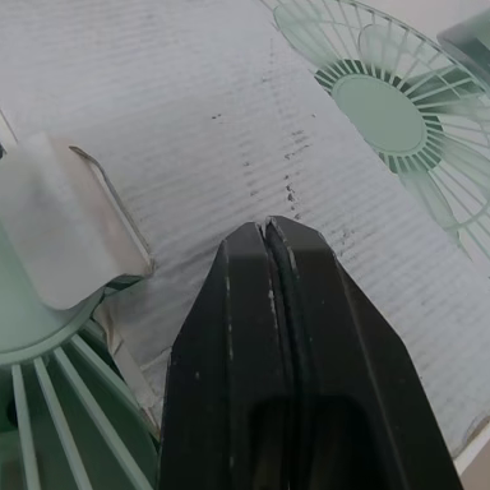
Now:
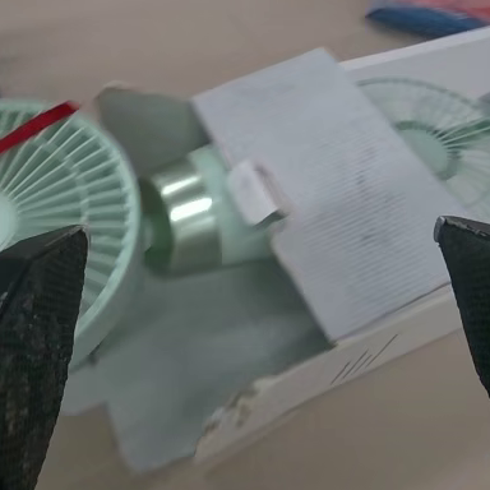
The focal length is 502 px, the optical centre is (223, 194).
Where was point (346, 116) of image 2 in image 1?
[251, 46]
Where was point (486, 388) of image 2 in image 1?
on the gripper
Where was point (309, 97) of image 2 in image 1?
[179, 6]
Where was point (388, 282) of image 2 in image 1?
hidden
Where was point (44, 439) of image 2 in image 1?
on the gripper
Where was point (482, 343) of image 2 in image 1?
on the gripper
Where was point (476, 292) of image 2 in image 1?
on the gripper
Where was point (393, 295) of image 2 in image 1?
hidden
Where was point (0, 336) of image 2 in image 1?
on the gripper
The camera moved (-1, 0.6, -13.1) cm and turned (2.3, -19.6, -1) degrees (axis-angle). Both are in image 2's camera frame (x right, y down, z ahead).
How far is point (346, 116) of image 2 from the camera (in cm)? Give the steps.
Same point in image 1: (251, 46)
Lens distortion: small
With the camera's turn undone = (251, 46) rotated by (-2.3, 19.6, 1) degrees = (435, 59)
Shift in x = 435 − 346 = 89 px
Pixels from centre = 435 − 223 = 212 px
Depth = (focal length × move right − pixels from centre × move ahead) ÷ shift = (502 × (-1) − 212 × (-13.1)) ÷ 89 = (-502 − (-2777.2)) ÷ 89 = 2275.2 ÷ 89 = 25.6 cm
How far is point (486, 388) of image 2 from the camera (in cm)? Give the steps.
Same point in image 1: it moves with the camera, so can't triangulate
Depth by eye ≈ 8.3 cm
